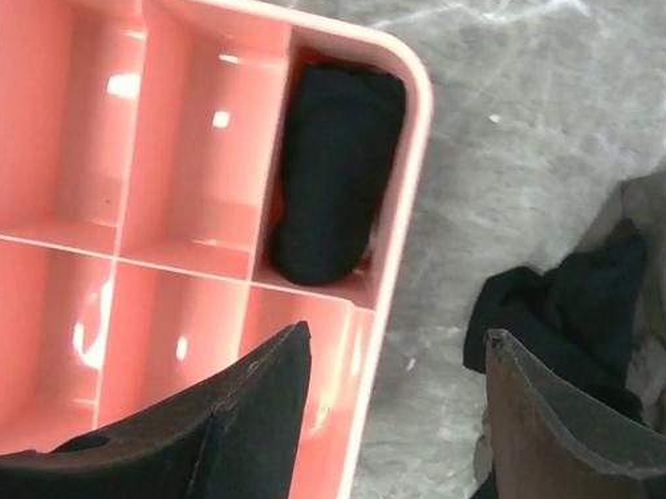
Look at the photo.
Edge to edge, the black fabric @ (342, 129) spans 5.0 cm.
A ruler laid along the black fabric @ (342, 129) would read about 10.3 cm.
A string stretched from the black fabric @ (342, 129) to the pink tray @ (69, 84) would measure 15.7 cm.
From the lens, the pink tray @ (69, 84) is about 30.0 cm away.
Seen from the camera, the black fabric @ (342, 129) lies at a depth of 26.3 cm.
